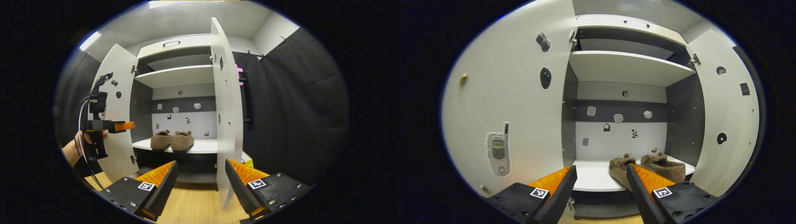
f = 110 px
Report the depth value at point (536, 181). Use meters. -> About 0.080 m from the camera.
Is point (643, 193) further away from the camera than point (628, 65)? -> no
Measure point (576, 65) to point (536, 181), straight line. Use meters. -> Looks like 0.432 m.
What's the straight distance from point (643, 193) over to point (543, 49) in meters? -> That's roughly 0.253 m.
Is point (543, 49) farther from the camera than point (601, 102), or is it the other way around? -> Point (601, 102) is further away.
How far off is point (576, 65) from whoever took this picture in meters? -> It's about 0.391 m away.
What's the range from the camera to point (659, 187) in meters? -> About 0.067 m.
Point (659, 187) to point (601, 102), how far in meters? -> Somewhere around 0.506 m.
